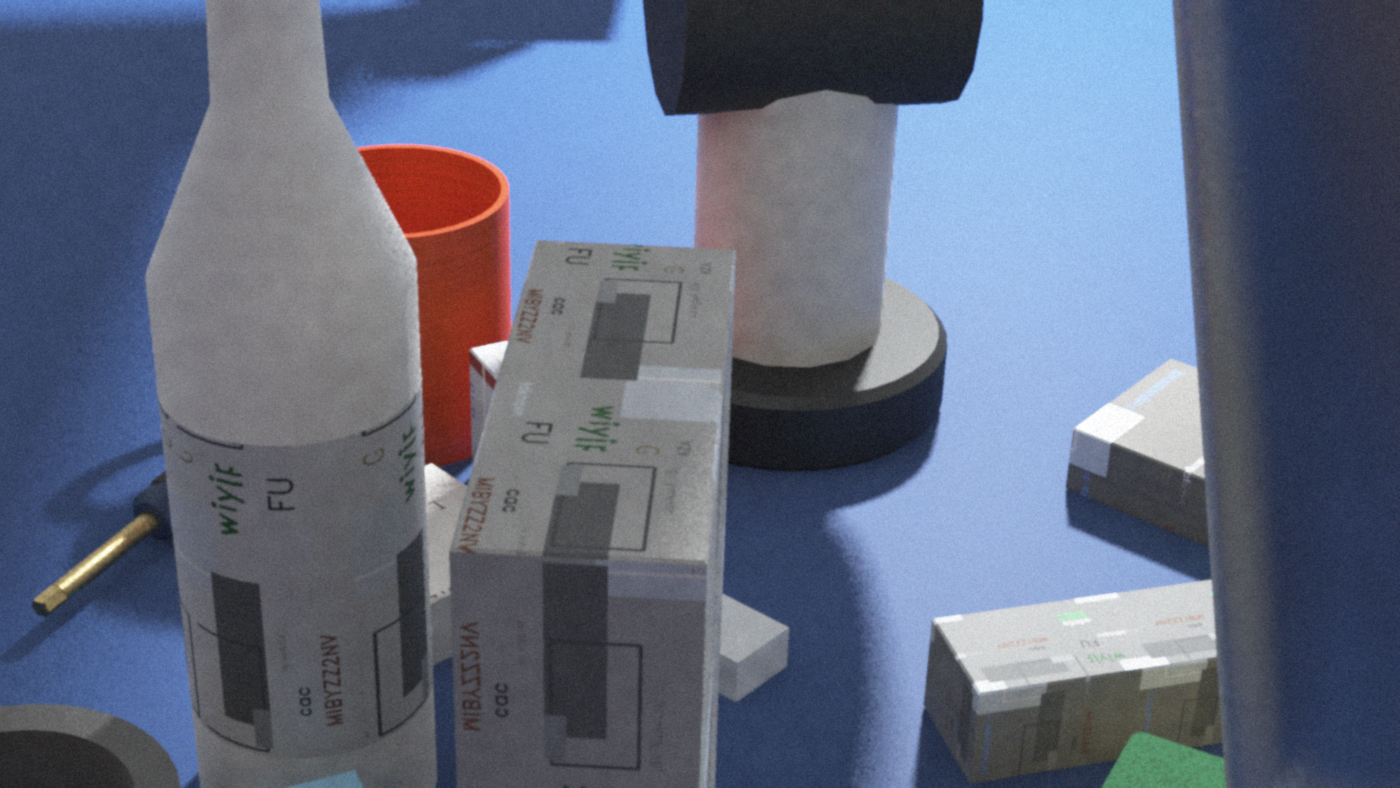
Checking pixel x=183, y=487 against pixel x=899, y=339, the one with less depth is pixel x=183, y=487.
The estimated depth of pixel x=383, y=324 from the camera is 60.5 centimeters.
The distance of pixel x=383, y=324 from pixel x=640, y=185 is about 53.9 centimeters.
